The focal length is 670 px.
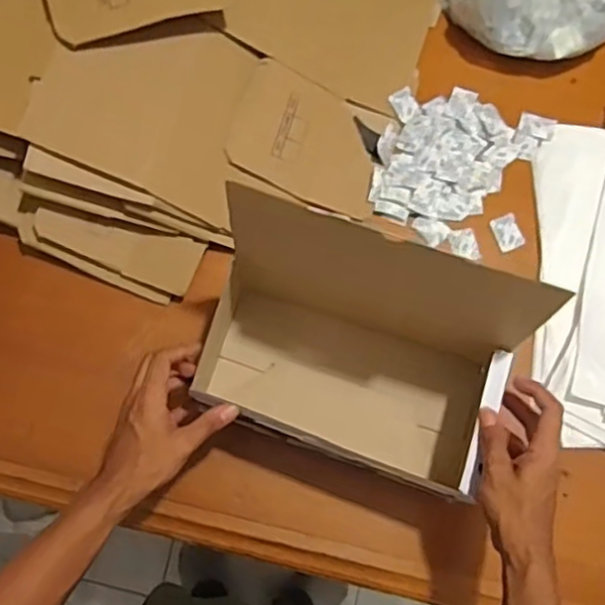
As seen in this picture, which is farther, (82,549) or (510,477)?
(510,477)

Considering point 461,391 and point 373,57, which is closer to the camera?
point 461,391

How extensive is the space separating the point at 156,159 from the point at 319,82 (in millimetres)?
221

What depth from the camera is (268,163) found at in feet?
2.56

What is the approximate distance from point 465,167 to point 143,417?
47.8 cm

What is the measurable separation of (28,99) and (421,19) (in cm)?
47.9

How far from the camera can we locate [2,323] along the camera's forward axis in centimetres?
75.0

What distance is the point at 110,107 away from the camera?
71.3cm

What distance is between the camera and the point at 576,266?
77.5 centimetres

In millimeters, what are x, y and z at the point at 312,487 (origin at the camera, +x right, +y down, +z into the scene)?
(11, 200, 719)

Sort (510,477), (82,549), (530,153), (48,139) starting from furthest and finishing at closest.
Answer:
(530,153)
(48,139)
(510,477)
(82,549)

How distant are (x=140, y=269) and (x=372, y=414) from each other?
0.31m

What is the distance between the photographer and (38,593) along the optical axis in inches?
18.51

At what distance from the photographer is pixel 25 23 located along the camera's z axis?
2.382 ft

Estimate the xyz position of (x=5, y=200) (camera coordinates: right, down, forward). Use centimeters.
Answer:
(-33.5, -11.5, 74.6)

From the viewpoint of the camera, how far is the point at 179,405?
2.155 ft

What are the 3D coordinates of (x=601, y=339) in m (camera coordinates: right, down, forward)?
(0.317, 0.041, 0.740)

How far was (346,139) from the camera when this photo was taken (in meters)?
0.81

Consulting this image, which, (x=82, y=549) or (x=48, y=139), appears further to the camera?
(x=48, y=139)

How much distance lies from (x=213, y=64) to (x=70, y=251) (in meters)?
0.26

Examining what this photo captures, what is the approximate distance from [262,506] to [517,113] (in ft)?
1.81

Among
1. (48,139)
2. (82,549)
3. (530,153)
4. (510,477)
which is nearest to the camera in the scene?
(82,549)

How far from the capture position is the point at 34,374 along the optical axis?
0.75m
